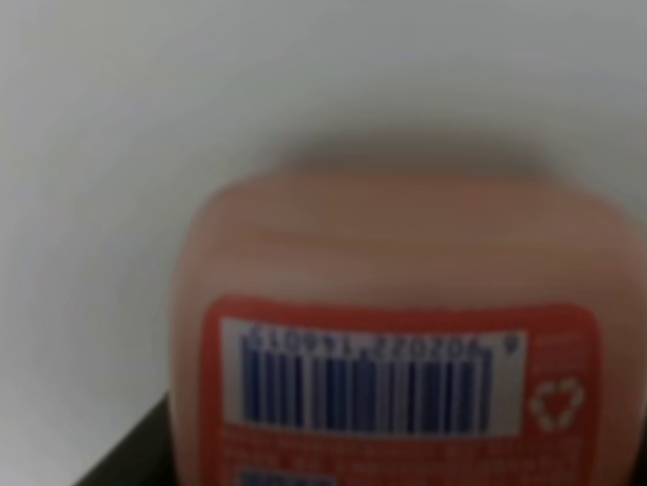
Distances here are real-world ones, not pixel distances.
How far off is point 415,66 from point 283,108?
1.8cm

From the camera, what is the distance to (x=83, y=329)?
0.121 m

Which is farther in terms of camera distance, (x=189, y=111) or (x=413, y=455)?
(x=189, y=111)

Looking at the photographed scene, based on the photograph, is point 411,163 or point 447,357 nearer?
point 447,357

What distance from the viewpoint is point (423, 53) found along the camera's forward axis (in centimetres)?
10.5

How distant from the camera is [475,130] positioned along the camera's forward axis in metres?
0.109

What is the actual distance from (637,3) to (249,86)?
5.0 cm

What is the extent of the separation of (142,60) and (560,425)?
66 millimetres

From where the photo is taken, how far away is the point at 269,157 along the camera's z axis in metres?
0.111

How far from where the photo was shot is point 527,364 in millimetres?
86

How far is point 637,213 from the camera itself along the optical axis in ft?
0.371

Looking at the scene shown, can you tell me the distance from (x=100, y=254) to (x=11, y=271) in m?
0.012

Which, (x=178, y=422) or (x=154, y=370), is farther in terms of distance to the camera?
(x=154, y=370)

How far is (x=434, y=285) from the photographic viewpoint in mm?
85

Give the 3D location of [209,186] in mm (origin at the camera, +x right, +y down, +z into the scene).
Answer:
(-15, -8, 114)

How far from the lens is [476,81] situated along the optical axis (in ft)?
0.349

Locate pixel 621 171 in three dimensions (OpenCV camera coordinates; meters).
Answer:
(0.040, -0.010, 0.111)

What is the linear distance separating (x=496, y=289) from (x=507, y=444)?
0.65 inches

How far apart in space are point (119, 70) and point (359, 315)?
1.85 inches

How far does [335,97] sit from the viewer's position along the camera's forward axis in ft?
0.353

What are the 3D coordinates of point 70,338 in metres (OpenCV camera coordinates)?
(-0.035, 0.013, 0.122)
